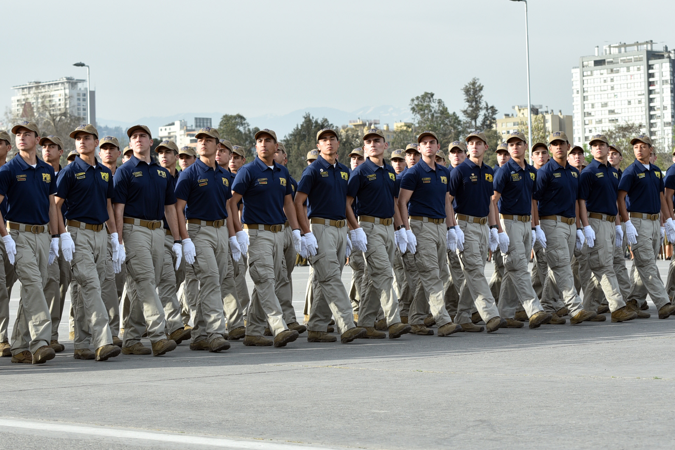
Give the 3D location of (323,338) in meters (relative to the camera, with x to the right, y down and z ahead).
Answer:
(-0.16, 1.34, 13.43)

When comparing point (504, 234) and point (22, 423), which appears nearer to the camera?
point (22, 423)

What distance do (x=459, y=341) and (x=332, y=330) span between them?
178 cm

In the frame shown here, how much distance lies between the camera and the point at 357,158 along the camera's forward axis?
16527 mm

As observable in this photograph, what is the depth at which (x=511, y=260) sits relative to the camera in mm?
14921

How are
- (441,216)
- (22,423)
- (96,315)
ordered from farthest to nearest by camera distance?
1. (441,216)
2. (96,315)
3. (22,423)

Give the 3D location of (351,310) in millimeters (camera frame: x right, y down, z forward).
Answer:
(165, 1001, 13256)

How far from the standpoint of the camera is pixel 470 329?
47.4 feet

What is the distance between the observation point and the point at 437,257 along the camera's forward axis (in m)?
14.4

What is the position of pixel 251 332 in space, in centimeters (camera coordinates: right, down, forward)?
(-105, 130, 1366)

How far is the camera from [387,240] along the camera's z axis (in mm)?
14116

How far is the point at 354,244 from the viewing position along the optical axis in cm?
1379

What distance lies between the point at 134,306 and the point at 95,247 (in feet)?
2.77

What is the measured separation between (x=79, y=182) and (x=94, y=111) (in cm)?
5556

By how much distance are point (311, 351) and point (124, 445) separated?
5.48 m

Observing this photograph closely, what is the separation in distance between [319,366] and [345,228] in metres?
3.25

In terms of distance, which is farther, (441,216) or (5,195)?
(441,216)

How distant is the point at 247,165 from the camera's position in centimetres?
1350

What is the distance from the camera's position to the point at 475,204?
48.9ft

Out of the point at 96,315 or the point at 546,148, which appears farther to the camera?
the point at 546,148

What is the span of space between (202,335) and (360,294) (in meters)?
2.55

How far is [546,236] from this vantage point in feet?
50.8

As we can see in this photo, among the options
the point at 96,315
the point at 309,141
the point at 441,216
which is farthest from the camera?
the point at 309,141
